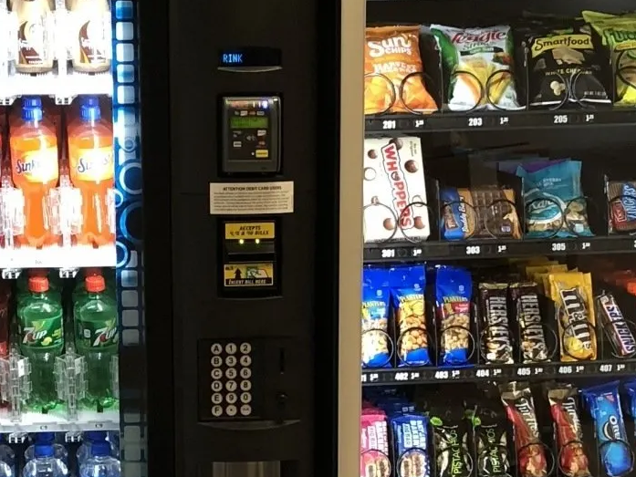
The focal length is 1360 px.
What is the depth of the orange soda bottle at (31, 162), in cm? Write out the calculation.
Endpoints: (34, 95), (34, 246)
True size ≈ 28.0 cm
Size in pixels = 246 − 95 = 151 px
Depth = focal length × true size ÷ size in pixels = 1360 × 28.0 ÷ 151 = 252.2 cm
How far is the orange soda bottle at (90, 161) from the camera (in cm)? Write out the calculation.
Endpoints: (90, 95), (90, 245)
True size ≈ 27.7 cm
Size in pixels = 245 − 95 = 150 px
Depth = focal length × true size ÷ size in pixels = 1360 × 27.7 ÷ 150 = 251.1 cm
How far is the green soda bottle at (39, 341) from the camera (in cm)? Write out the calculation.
Endpoints: (39, 269), (39, 412)
True size ≈ 27.2 cm
Size in pixels = 412 − 269 = 143 px
Depth = focal length × true size ÷ size in pixels = 1360 × 27.2 ÷ 143 = 258.7 cm
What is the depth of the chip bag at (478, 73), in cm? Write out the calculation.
Endpoints: (426, 28), (519, 106)
True size ≈ 22.9 cm
Size in pixels = √((519 − 426)² + (106 − 28)²) = 121 px
Depth = focal length × true size ÷ size in pixels = 1360 × 22.9 ÷ 121 = 257.4 cm
